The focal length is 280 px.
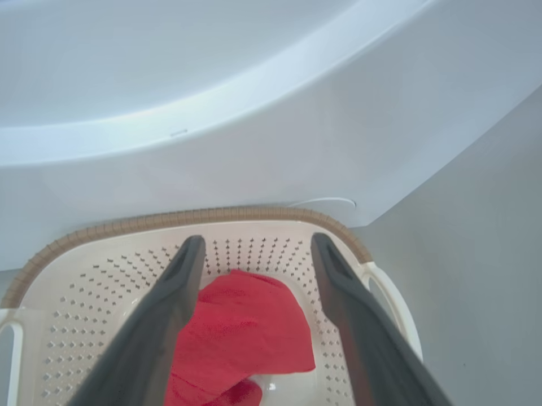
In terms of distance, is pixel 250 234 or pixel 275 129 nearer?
pixel 275 129

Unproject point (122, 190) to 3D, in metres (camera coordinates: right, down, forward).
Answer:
(-0.105, -0.009, 0.188)

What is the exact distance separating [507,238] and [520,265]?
0.04 m

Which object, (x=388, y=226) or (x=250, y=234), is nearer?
(x=250, y=234)

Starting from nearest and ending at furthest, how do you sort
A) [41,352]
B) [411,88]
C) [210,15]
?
[210,15] < [411,88] < [41,352]

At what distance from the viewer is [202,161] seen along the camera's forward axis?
0.580 feet

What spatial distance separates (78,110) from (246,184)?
0.12m

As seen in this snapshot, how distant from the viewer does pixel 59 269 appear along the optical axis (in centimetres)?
23.1

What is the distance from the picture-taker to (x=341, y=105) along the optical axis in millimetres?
155

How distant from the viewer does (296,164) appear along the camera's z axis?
207 mm

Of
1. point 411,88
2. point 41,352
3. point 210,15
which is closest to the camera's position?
point 210,15

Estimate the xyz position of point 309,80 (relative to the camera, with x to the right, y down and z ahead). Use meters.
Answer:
(0.019, -0.060, 0.132)

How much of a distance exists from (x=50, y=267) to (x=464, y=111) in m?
0.34

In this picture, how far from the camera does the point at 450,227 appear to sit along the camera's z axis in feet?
1.38

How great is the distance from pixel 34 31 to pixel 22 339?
234 mm

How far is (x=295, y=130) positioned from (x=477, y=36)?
0.326 ft

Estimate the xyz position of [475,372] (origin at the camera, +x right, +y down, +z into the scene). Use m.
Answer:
(0.257, 0.213, 0.343)

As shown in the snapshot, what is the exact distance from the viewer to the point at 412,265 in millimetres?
389

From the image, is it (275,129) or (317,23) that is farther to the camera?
(275,129)

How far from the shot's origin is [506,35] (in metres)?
0.13

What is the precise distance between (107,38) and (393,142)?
0.19m

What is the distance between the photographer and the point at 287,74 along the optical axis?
13.0 cm

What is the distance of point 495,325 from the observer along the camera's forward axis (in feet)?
1.21
